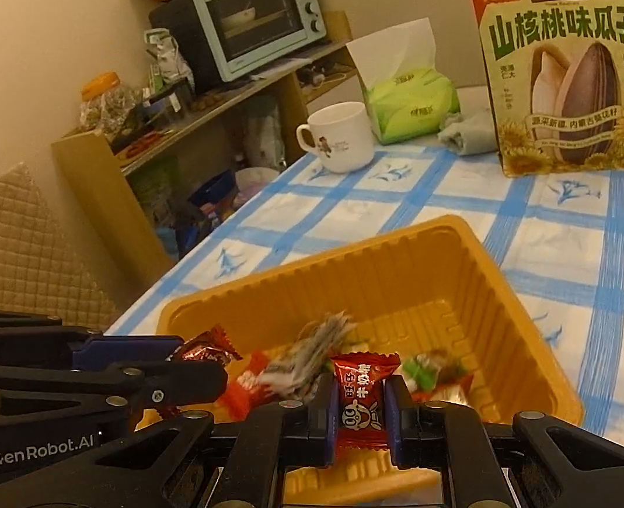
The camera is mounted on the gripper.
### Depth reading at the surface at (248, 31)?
approximately 114.8 cm

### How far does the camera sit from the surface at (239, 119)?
approximately 140.7 cm

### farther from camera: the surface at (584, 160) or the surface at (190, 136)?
the surface at (190, 136)

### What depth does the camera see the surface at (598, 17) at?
approximately 33.1 cm

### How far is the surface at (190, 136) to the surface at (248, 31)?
approximately 42.4 cm

